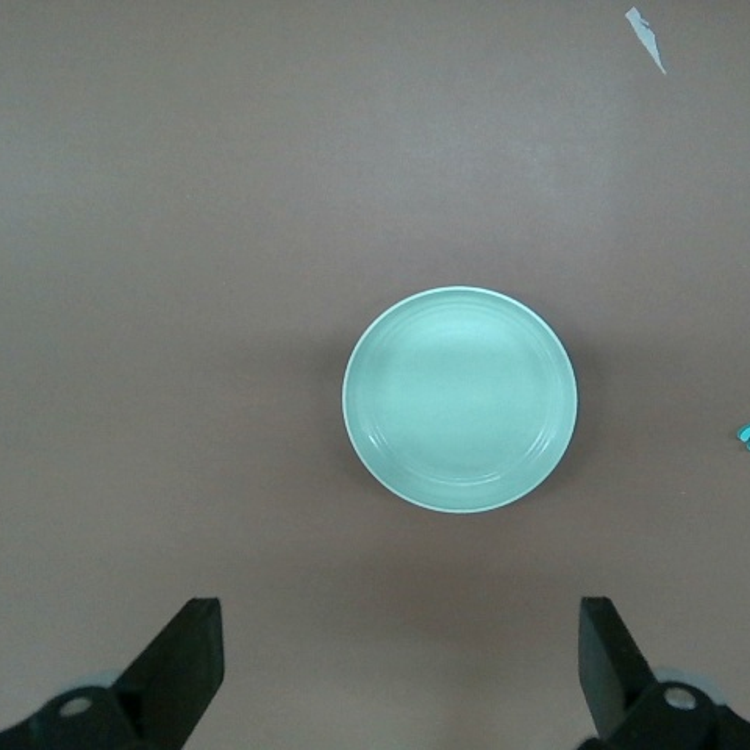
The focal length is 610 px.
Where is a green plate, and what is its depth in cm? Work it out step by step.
Pixel: (458, 389)
Edges: (342, 400), (575, 400)
Size in the image = 575 - 342 = 233 px
Real size ~ 19.6 cm
Distance = focal length * real size / size in the image = 610 * 19.6 / 233 = 51.3 cm
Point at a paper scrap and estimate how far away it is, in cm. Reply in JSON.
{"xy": [642, 27], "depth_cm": 46.0}
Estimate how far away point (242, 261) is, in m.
0.520
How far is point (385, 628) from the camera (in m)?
0.591
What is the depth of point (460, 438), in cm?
53.8
